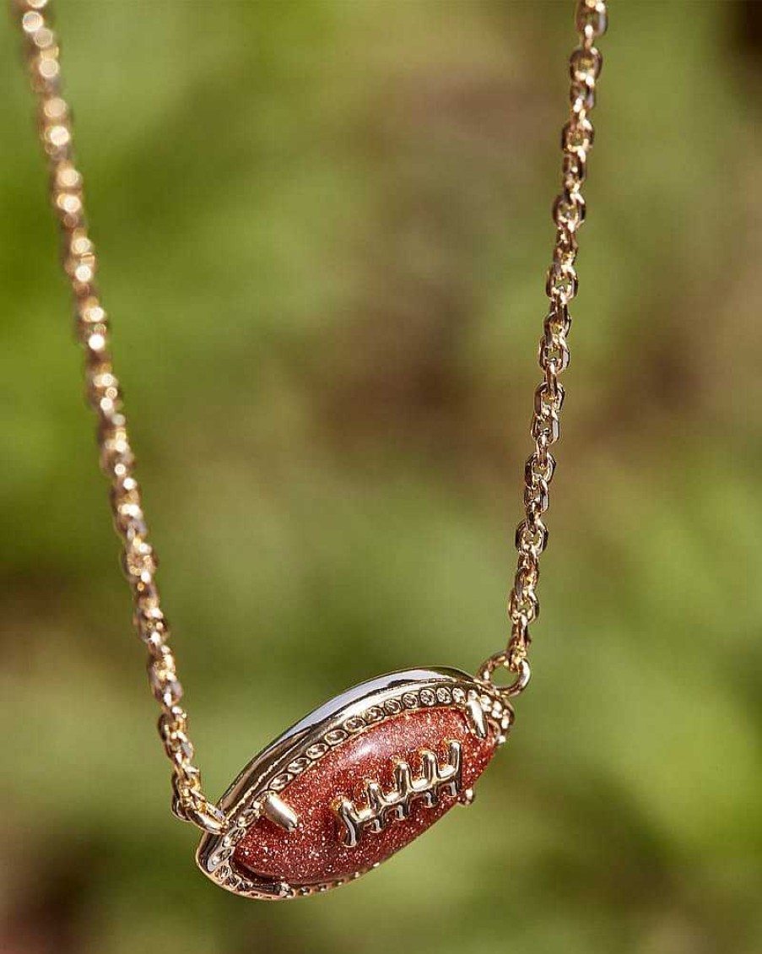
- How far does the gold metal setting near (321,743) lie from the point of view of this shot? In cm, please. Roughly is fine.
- It's 7cm away.
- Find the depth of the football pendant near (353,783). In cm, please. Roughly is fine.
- Its depth is about 7cm.
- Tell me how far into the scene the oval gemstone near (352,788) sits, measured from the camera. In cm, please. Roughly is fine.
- The camera is 7cm from the oval gemstone near (352,788).
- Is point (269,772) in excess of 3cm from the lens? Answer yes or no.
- Yes
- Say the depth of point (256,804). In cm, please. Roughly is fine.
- Close to 7cm.
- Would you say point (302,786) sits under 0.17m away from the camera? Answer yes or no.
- Yes
